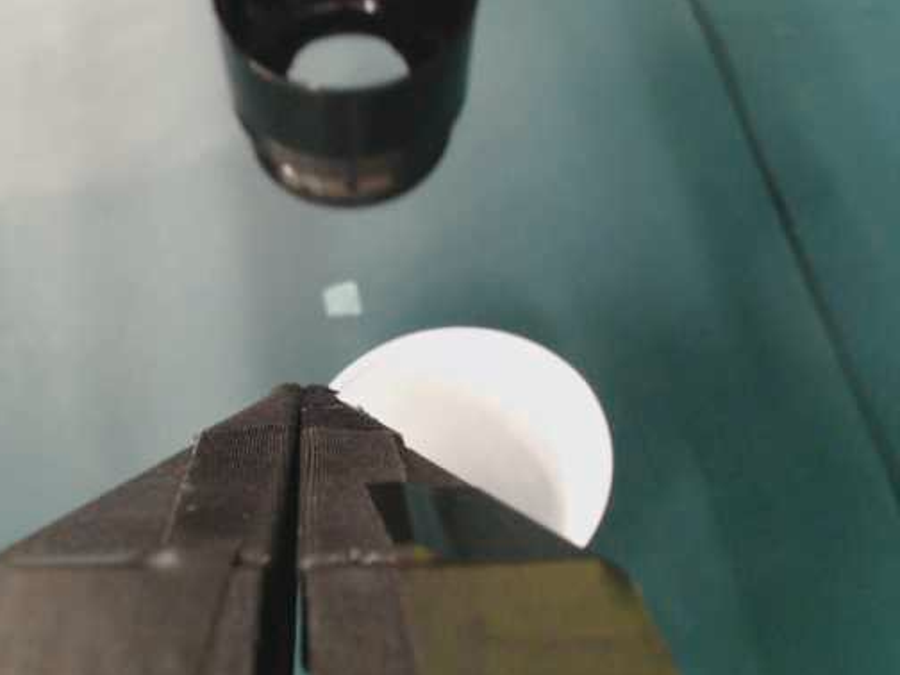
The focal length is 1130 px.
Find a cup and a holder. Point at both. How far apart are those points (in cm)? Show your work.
Cup: pixel (490, 424), depth ≈ 31.6 cm
Holder: pixel (345, 65), depth ≈ 44.0 cm
Gap in the image plane ≈ 14.7 cm
Depth gap = 44.0 − 31.6 = 12.4 cm
Distance = √(gap in the image plane² + depth gap²) = √(14.7² + 12.4²) = 19.2 cm
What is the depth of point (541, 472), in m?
0.307
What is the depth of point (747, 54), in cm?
41.7
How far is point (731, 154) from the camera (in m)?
0.398
